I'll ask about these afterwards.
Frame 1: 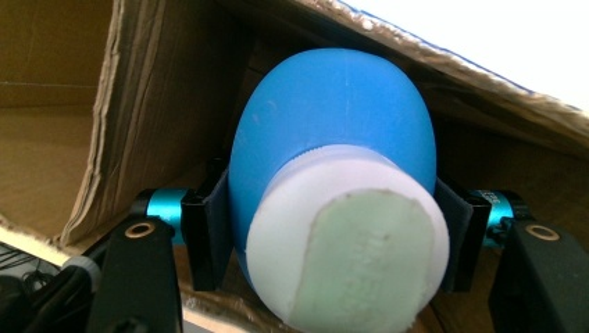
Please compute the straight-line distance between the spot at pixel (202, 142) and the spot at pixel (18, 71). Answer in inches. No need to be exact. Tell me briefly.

Estimated: 4 inches.

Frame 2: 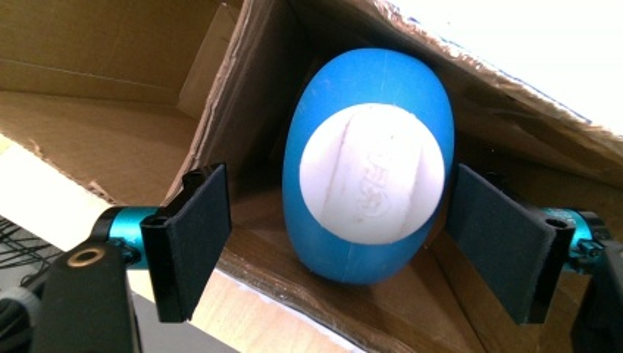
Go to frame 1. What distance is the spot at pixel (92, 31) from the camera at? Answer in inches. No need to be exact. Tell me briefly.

That's 8 inches.

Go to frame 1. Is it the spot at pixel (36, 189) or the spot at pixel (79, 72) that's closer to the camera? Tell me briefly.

The spot at pixel (36, 189), I think.

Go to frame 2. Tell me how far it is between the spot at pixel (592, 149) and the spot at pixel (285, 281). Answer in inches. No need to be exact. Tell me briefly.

Somewhere around 4 inches.

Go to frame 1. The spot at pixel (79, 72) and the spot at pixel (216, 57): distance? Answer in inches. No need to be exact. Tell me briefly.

About 4 inches, straight-line.

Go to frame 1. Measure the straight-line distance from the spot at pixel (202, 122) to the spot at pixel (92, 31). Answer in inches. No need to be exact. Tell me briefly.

Straight line: 4 inches.

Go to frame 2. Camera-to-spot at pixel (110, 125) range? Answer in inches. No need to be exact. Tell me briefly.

Around 7 inches.

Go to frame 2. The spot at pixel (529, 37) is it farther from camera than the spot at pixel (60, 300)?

Yep.

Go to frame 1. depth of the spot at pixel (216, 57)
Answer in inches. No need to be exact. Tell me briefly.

The camera is 6 inches from the spot at pixel (216, 57).

